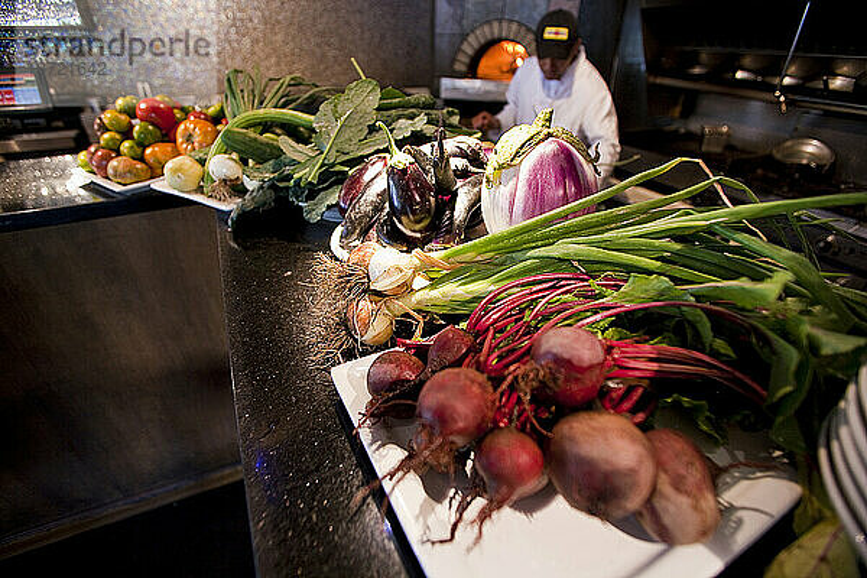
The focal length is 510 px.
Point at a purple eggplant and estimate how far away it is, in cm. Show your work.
Pixel: (409, 192)
Edge pixels: (382, 123), (421, 237)
Apparent size = √((421 - 382)² + (237 - 123)²) = 120 px
Physical size ≈ 15.3 cm
Distance = focal length × physical size / apparent size = 510 × 15.3 / 120 = 65.0 cm
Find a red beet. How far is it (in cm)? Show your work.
Pixel: (679, 492)
Edge pixels: (672, 429), (685, 542)
Apparent size = √((685 - 672)² + (542 - 429)²) = 114 px
Physical size ≈ 8.1 cm
Distance = focal length × physical size / apparent size = 510 × 8.1 / 114 = 36.2 cm
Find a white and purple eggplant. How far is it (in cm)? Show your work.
Pixel: (536, 174)
Edge pixels: (481, 208), (583, 143)
Apparent size = √((583 - 481)² + (208 - 143)²) = 121 px
Physical size ≈ 14.4 cm
Distance = focal length × physical size / apparent size = 510 × 14.4 / 121 = 60.7 cm
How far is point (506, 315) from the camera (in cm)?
47.3
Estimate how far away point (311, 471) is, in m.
0.45
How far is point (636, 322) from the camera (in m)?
0.49
